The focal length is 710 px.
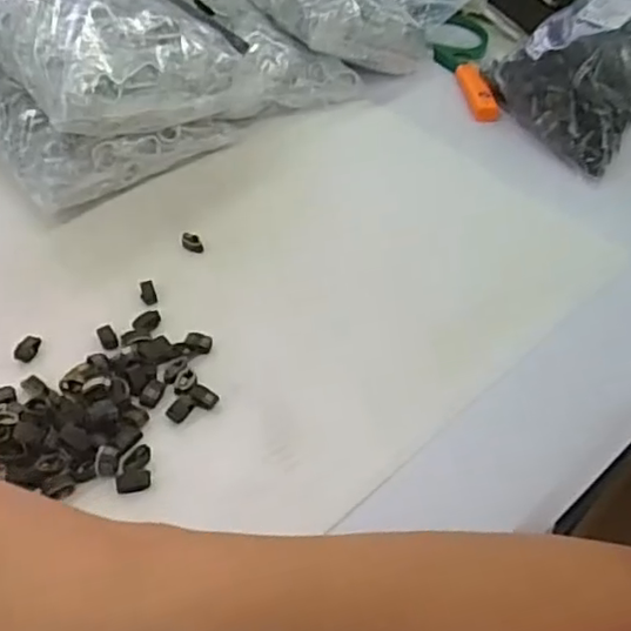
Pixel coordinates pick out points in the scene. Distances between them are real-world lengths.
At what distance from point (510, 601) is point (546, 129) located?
464 millimetres

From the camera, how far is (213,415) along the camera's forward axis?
1.460 ft

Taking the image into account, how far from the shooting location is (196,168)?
0.60m

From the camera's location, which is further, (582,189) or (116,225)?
(582,189)

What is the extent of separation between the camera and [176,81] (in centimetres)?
53.8

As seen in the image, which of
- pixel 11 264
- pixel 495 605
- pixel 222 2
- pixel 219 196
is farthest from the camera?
pixel 222 2

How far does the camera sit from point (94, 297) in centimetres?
50.7

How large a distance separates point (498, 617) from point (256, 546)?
11.2 centimetres

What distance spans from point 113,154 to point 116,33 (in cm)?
9.0

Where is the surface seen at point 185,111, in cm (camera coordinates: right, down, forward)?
(-10.3, -16.1, 55.5)

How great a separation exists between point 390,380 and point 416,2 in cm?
49.1

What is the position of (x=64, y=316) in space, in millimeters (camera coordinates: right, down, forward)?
(-175, 1, 493)

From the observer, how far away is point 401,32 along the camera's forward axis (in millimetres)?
696

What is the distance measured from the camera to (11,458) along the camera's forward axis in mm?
403

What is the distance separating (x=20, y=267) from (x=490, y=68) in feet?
1.60

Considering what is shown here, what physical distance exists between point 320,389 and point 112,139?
10.33 inches

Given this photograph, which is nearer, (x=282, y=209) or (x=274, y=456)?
(x=274, y=456)

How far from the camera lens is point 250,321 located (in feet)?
1.61

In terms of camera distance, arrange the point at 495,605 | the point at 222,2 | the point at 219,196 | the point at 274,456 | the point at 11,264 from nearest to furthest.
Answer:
the point at 495,605
the point at 274,456
the point at 11,264
the point at 219,196
the point at 222,2

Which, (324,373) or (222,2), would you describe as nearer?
(324,373)

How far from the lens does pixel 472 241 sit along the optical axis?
0.54 metres

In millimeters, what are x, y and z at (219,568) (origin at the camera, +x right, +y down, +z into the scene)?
(-40, 105, 301)

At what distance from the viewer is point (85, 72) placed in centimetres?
48.9
